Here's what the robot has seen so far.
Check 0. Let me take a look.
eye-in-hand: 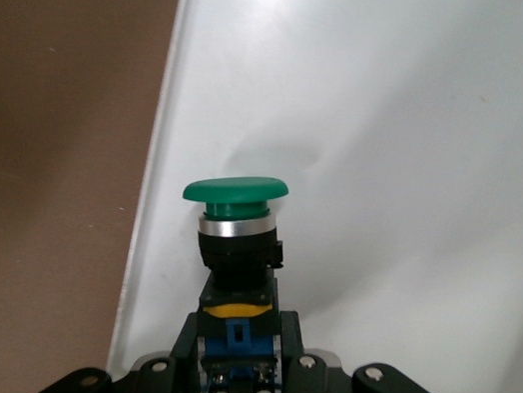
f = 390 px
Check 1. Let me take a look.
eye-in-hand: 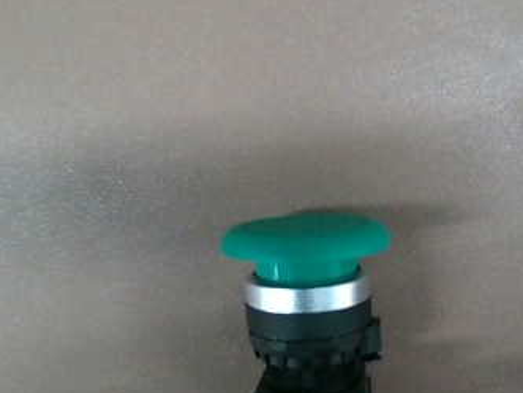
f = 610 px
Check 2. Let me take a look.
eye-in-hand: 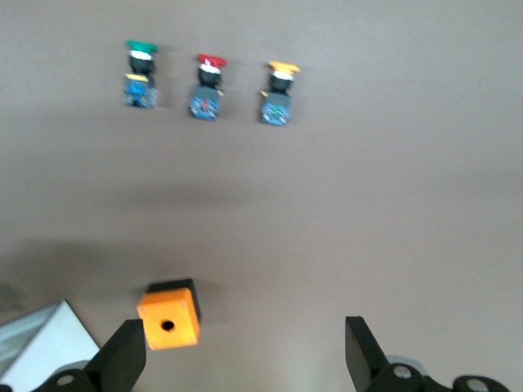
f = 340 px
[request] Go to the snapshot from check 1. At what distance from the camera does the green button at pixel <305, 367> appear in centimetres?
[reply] ~12.6 centimeters
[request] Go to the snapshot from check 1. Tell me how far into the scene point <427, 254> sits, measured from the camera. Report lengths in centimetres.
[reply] ~15.4 centimeters
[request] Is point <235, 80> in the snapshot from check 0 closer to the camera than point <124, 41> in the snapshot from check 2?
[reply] yep
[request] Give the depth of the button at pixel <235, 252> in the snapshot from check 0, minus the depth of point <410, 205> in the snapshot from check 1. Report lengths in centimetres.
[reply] -2.9 centimeters
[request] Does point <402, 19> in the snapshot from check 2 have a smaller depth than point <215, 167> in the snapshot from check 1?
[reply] nope
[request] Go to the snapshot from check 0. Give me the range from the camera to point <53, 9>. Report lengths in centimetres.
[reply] ~23.5 centimeters
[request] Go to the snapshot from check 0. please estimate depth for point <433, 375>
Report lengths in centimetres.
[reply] ~19.3 centimeters
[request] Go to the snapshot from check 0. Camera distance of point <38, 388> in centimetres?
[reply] ~27.9 centimeters
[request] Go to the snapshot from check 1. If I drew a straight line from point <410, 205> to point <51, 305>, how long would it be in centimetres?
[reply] ~10.2 centimeters
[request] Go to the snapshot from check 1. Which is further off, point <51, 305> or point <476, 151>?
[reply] point <51, 305>
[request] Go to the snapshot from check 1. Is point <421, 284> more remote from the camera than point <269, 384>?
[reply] yep
